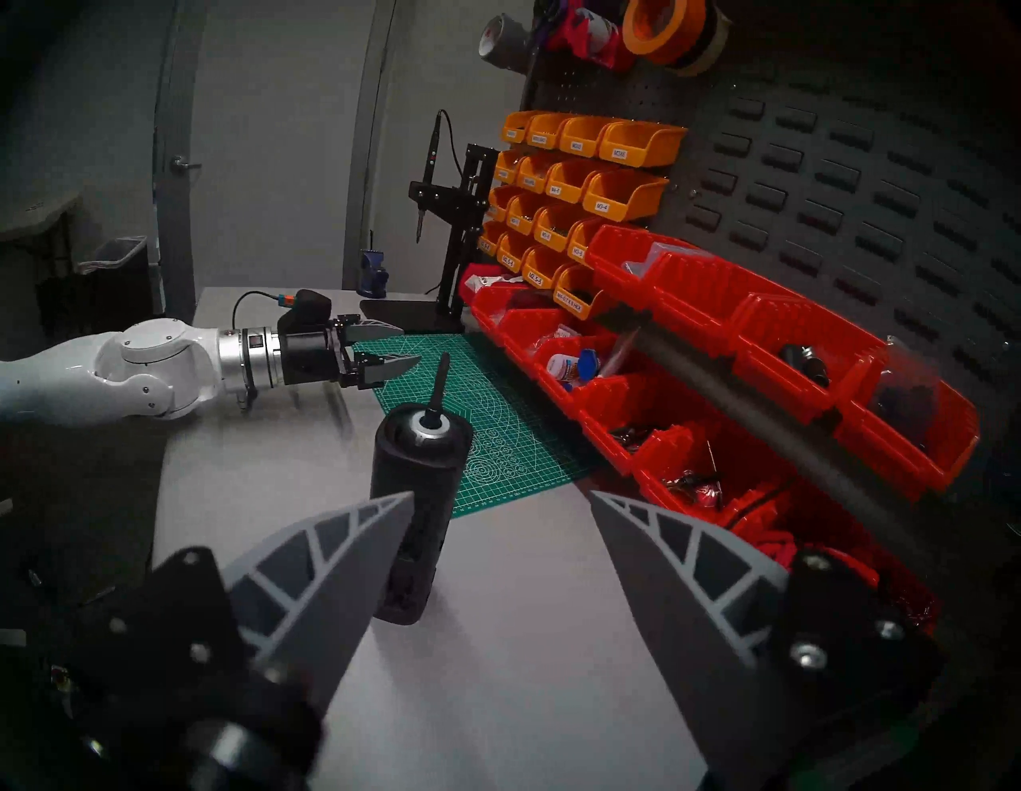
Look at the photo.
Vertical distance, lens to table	35.4 centimeters.
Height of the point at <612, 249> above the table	29.4 centimeters.
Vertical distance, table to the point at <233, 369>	9.3 centimeters.
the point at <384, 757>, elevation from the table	0.0 centimeters.
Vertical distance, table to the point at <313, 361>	10.0 centimeters.
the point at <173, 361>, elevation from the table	10.7 centimeters.
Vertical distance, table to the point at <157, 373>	9.9 centimeters.
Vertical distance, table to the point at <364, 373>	10.1 centimeters.
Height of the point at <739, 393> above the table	18.5 centimeters.
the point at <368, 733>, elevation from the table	0.0 centimeters.
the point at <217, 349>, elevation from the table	11.4 centimeters.
